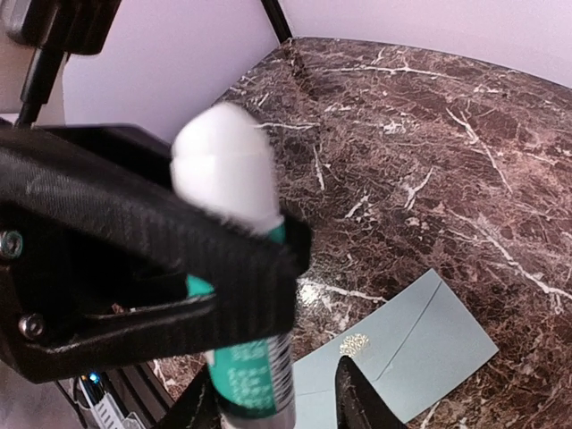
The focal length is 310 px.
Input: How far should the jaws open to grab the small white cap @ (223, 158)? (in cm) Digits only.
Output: 2
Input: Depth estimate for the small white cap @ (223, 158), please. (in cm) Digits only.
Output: 6
